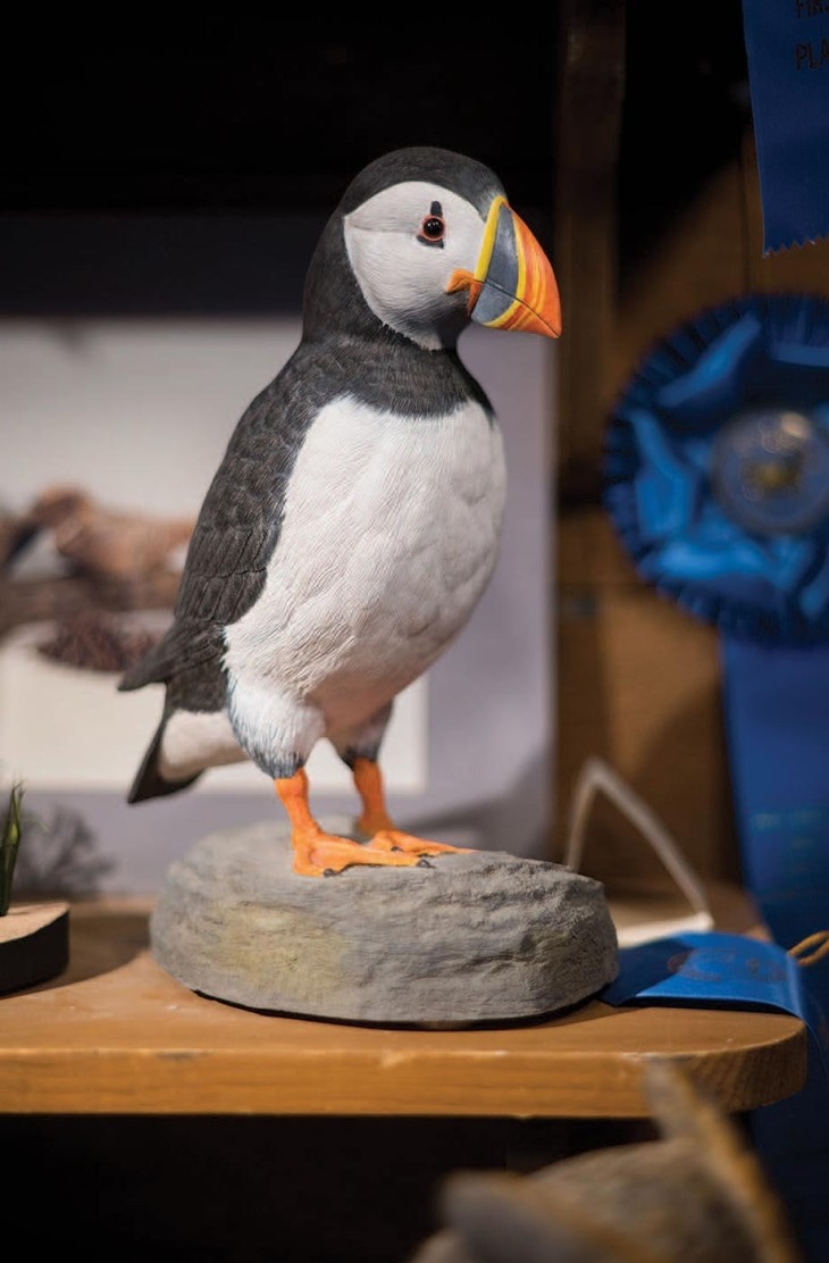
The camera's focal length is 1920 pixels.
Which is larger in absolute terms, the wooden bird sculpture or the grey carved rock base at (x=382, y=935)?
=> The wooden bird sculpture
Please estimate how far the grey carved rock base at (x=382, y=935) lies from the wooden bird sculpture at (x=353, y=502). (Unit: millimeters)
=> Approx. 143 millimeters
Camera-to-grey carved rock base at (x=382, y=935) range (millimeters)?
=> Approx. 621 millimeters
